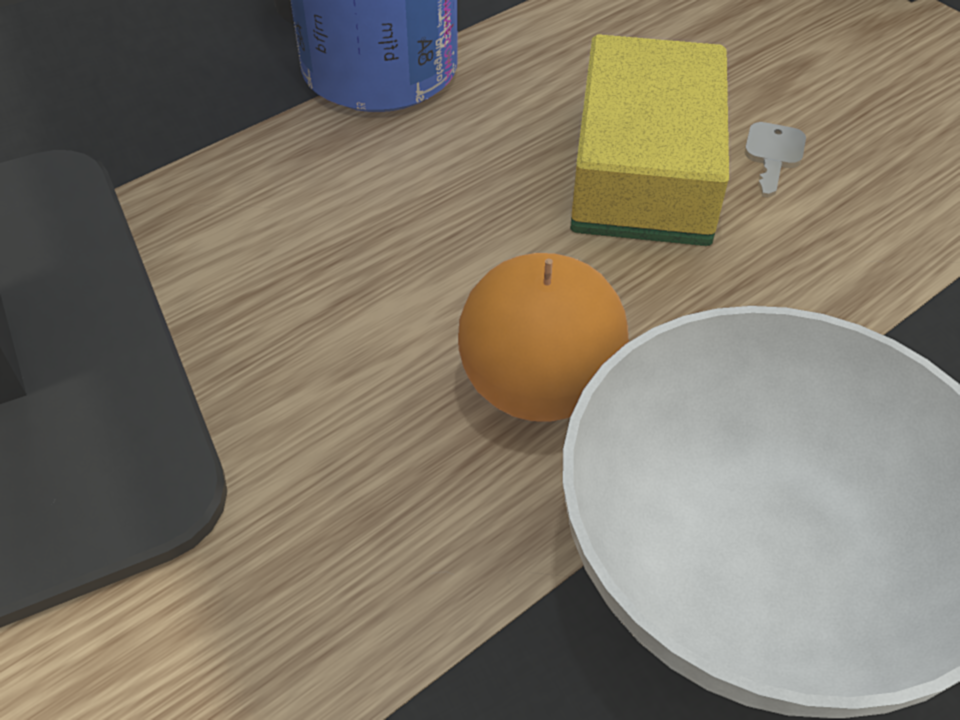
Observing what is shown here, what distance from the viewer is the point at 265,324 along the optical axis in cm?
40.7

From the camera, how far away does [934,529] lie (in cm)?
33.0

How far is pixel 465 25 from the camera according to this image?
540 millimetres

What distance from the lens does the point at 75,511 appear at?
341 mm

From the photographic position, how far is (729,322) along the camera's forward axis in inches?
13.72

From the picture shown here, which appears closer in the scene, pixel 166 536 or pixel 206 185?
pixel 166 536

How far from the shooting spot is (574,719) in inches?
12.18

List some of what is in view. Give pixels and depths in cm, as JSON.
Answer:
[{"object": "sponge", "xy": [652, 141], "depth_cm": 42.0}, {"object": "bowl", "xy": [775, 508], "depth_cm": 35.0}]

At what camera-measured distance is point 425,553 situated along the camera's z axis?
343mm

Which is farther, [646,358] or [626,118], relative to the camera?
[626,118]

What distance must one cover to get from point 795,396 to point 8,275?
0.30 metres

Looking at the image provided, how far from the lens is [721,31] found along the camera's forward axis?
0.54 metres

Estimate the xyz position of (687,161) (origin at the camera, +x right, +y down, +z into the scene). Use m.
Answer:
(0.083, -0.079, 0.412)

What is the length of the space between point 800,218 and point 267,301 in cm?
23.0

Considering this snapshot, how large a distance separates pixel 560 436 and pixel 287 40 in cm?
27.9

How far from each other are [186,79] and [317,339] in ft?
0.61

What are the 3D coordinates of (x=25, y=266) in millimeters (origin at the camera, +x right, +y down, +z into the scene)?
(-182, -37, 412)

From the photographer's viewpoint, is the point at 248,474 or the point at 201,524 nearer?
the point at 201,524
